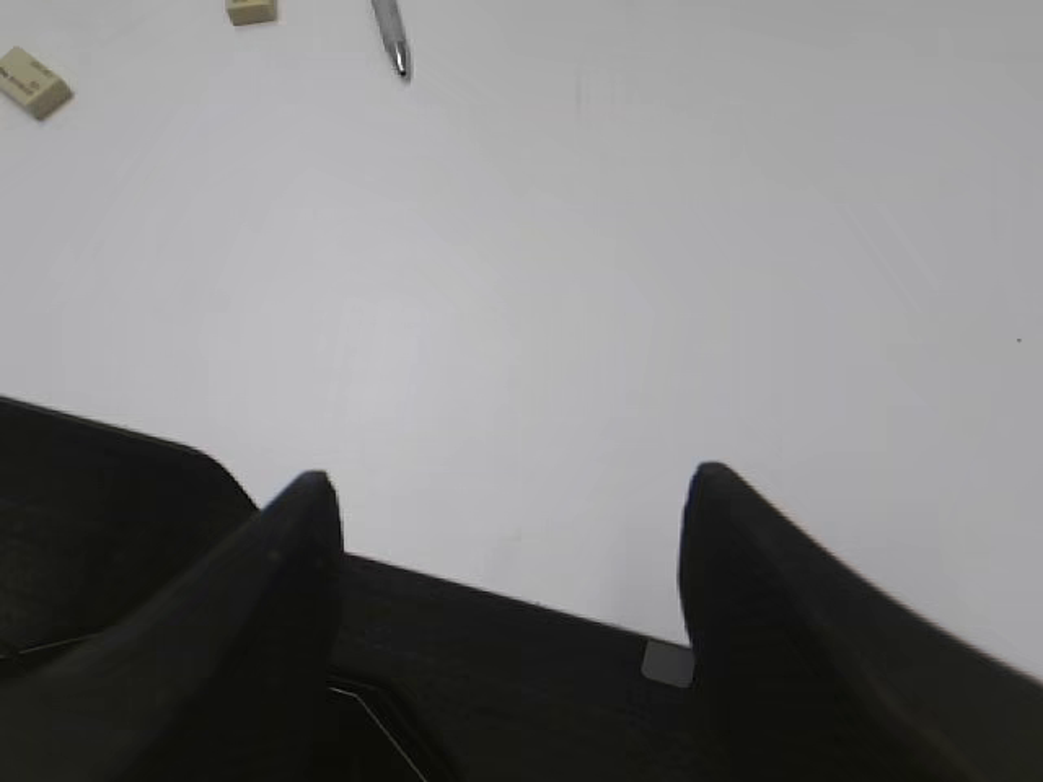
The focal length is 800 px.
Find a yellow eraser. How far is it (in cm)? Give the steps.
Pixel: (38, 90)
Edges: (17, 101), (44, 66)
Span in pixels = √((44 − 17)² + (101 − 66)²) = 44 px
Real span ≈ 2.1 cm
Distance from the camera = focal length × real span ÷ span in pixels = 800 × 2.1 ÷ 44 = 38.2 cm
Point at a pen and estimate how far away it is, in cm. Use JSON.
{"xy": [388, 28], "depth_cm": 38.9}
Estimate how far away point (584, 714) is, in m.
0.970
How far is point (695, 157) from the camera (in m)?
0.374
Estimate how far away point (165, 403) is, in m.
0.327
